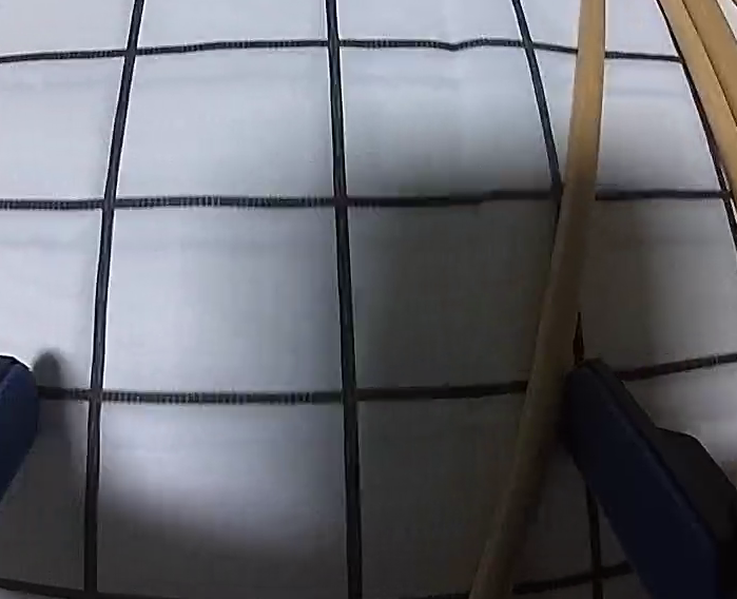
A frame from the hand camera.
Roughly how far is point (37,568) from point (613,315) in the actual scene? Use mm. roughly 120 millimeters
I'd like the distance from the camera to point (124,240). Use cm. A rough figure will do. Estimated at 12 centimeters.
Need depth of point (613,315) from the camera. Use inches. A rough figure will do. I'd estimate 5 inches.
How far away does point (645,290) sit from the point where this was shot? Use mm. It's 128 millimeters away.
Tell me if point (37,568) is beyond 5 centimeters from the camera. yep
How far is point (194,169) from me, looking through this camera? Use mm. Point (194,169) sits about 126 millimeters away.
